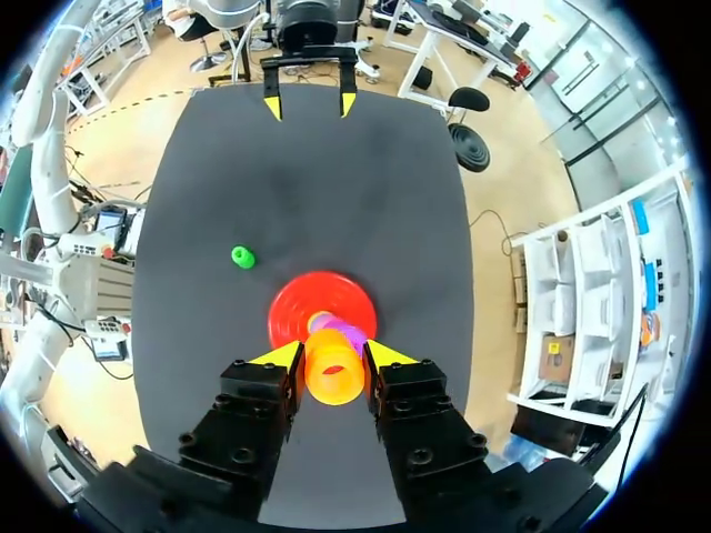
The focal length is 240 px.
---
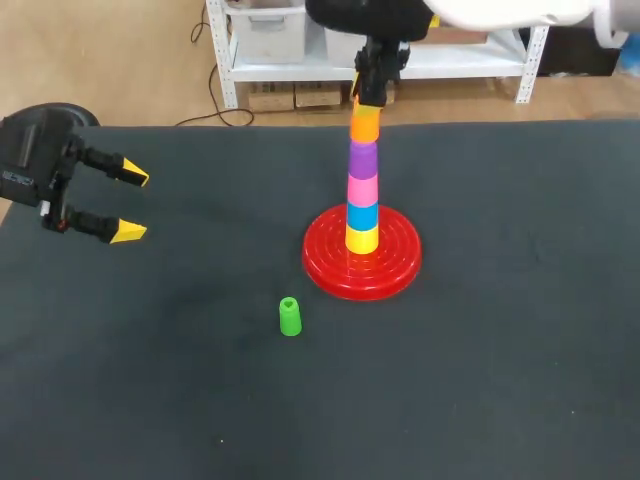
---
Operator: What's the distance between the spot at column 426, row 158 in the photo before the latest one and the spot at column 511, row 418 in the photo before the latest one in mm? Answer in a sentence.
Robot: The distance from the spot at column 426, row 158 in the photo before the latest one to the spot at column 511, row 418 in the photo before the latest one is 1904 mm.
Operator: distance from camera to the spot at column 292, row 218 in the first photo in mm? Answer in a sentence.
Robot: The spot at column 292, row 218 in the first photo sits 393 mm from the camera.
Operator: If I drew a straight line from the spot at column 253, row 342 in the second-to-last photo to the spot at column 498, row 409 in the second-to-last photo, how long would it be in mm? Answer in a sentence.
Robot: From the spot at column 253, row 342 in the second-to-last photo to the spot at column 498, row 409 in the second-to-last photo it is 1712 mm.
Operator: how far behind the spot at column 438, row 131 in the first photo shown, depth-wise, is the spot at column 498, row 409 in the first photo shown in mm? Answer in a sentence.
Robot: The additional distance from the camera to the spot at column 498, row 409 in the first photo shown, beyond the spot at column 438, row 131 in the first photo shown, is 633 mm.
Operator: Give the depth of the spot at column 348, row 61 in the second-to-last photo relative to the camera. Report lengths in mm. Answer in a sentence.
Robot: The distance from the camera to the spot at column 348, row 61 in the second-to-last photo comes out to 239 mm.
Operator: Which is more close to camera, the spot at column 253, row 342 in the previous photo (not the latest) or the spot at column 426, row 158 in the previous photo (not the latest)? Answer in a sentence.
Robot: Comparing the spot at column 253, row 342 in the previous photo (not the latest) with the spot at column 426, row 158 in the previous photo (not the latest), the nearer to the camera is the spot at column 253, row 342 in the previous photo (not the latest).
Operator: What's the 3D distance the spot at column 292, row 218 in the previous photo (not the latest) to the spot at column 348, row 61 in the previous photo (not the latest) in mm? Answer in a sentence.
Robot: From the spot at column 292, row 218 in the previous photo (not the latest) to the spot at column 348, row 61 in the previous photo (not the latest) it is 271 mm.
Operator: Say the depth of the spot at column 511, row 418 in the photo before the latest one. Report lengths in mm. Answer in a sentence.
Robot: The depth of the spot at column 511, row 418 in the photo before the latest one is 1107 mm.
